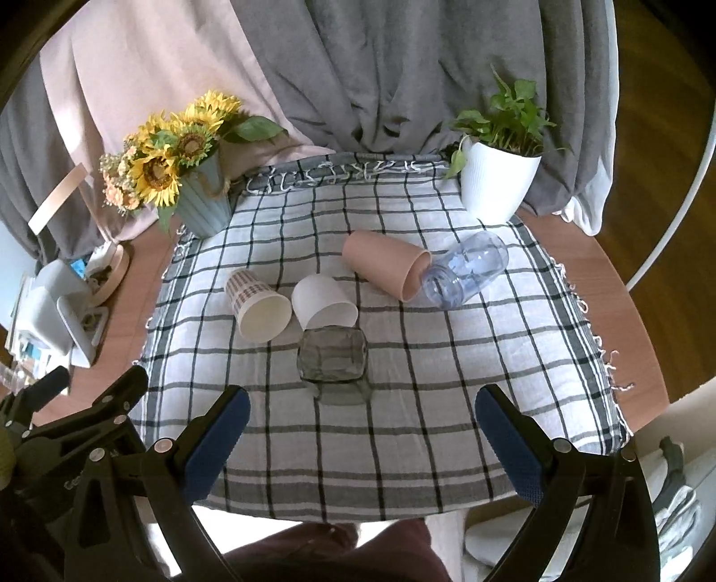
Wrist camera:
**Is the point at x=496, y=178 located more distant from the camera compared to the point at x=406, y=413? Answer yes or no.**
yes

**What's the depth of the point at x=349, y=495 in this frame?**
242 millimeters

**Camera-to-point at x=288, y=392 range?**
312 millimeters

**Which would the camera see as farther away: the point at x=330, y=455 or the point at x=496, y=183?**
the point at x=496, y=183

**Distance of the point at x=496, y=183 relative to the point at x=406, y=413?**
377 millimeters

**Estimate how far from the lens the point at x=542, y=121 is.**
309 millimeters

